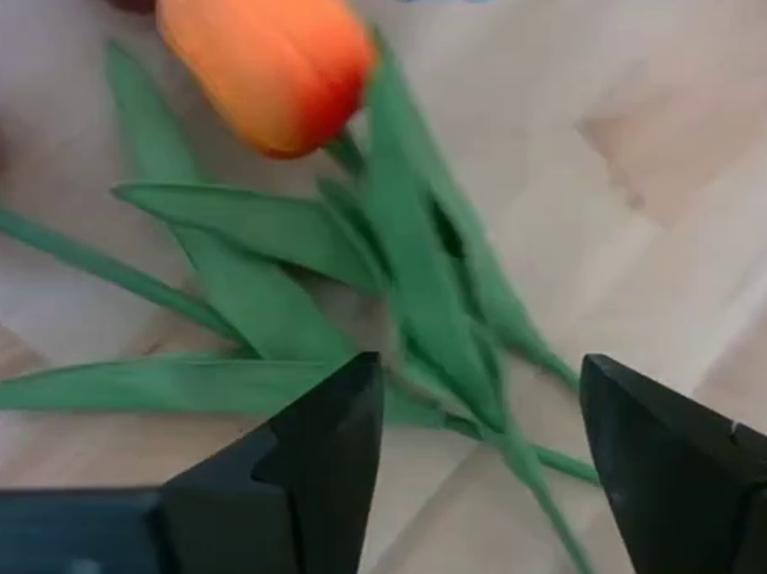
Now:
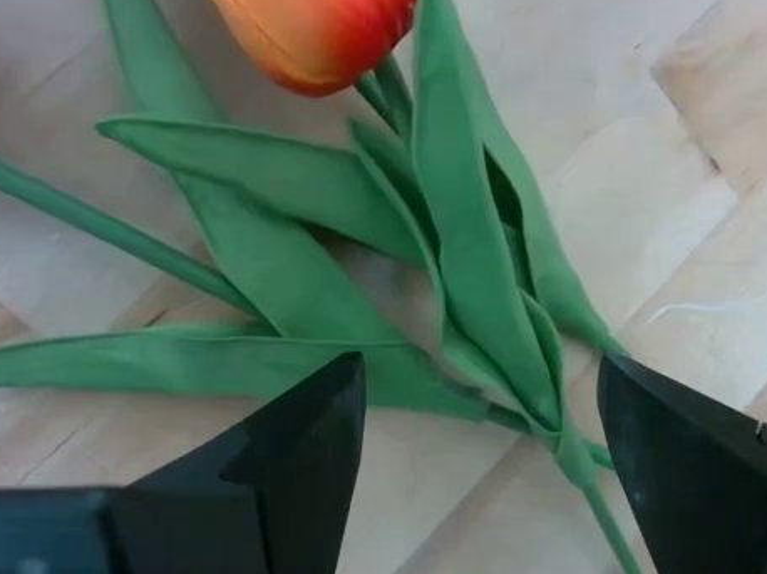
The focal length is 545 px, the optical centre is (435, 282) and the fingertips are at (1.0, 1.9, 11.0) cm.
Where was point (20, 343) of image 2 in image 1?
[42, 371]
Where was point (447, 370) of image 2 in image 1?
[408, 386]
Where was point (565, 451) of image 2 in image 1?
[513, 454]
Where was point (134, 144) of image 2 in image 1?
[142, 204]
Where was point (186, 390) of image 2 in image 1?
[185, 408]
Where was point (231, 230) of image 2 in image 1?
[220, 270]
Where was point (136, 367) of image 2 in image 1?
[142, 389]
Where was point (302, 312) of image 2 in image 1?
[280, 338]
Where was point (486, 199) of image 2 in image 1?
[431, 240]
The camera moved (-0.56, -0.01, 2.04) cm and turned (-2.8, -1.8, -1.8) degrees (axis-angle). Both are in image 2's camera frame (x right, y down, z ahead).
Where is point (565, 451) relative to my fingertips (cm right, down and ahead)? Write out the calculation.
In image 1: (513, 454)
Lens distortion: small
Without the rotation = (513, 454) rotated by (2.8, 1.8, 1.8) degrees = (524, 428)
Disparity in x = 524 - 565 = -41 px
Pixels from centre = 524 - 435 = 89 px
Depth = (focal length * move right - pixels from centre * move ahead) / disparity = (545 * (-0.56) - 89 * 2.04) / (-41) = (-305.2 - 181.56) / (-41) = -486.76 / (-41) = 11.9 cm
Right of the camera = (x - centre x) * depth / focal length = (565 - 435) * 11.9 / 545 = 2.8 cm
Down from the camera = (y - centre y) * depth / focal length = (451 - 282) * 11.9 / 545 = 3.7 cm
Offset = (right, down, depth) - fingertips = (2.8, 3.7, 11.9) - (1.0, 1.9, 11.0) = (1.8, 1.8, 0.9) cm
Would the fingertips close on that exact spot? no
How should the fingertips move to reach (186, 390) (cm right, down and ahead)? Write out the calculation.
In image 1: (185, 408)
Lens distortion: small
Without the rotation = (185, 408) rotated by (2.8, 1.8, 1.8) degrees = (204, 371)
Disparity in y = 371 - 390 = -19 px
Pixels from centre = 371 - 282 = 89 px
Depth = (focal length * move down - pixels from centre * move ahead) / disparity = (545 * (-0.01) - 89 * 2.04) / (-19) = (-5.45 - 181.56) / (-19) = -187.01 / (-19) = 9.8 cm
Right of the camera = (x - centre x) * depth / focal length = (186 - 435) * 9.8 / 545 = -4.5 cm
Down from the camera = (y - centre y) * depth / focal length = (390 - 282) * 9.8 / 545 = 1.9 cm
Offset = (right, down, depth) - fingertips = (-4.5, 1.9, 9.8) - (1.0, 1.9, 11.0) = (-5.5, 0.0, -1.2) cm
Would the fingertips close on that exact spot? no
